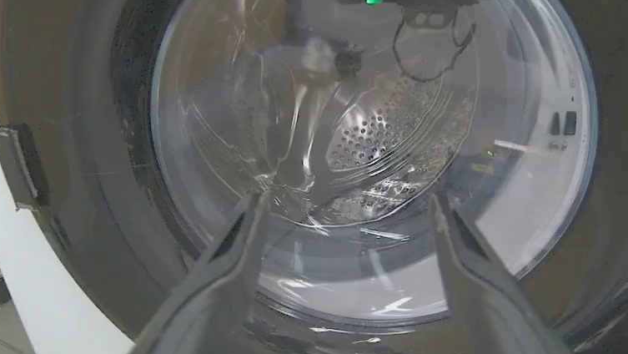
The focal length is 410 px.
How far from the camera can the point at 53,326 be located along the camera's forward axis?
1.328ft

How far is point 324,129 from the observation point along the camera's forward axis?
1.213 feet

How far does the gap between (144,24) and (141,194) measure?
0.130 m

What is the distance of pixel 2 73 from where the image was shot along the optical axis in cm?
27.8

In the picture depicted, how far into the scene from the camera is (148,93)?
1.069 ft

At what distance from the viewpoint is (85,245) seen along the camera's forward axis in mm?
332

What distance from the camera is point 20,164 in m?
0.294

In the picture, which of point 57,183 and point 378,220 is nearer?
point 57,183

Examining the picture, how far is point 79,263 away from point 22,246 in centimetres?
6.9

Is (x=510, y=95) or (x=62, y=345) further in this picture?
(x=62, y=345)

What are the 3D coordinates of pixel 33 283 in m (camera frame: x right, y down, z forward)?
(-0.249, 0.095, 0.381)

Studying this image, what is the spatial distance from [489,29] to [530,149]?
120mm

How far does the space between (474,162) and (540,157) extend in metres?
0.060

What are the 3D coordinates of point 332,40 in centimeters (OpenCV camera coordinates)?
(1.4, -11.2, 33.5)

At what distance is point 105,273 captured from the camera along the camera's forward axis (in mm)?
344

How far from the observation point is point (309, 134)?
1.217 ft

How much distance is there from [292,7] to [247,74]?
65 mm

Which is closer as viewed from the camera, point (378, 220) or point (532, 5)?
point (532, 5)

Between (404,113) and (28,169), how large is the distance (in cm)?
28.9

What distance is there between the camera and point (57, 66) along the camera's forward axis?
0.926 feet

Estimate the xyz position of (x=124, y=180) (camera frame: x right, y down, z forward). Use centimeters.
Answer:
(-14.7, 0.3, 33.2)
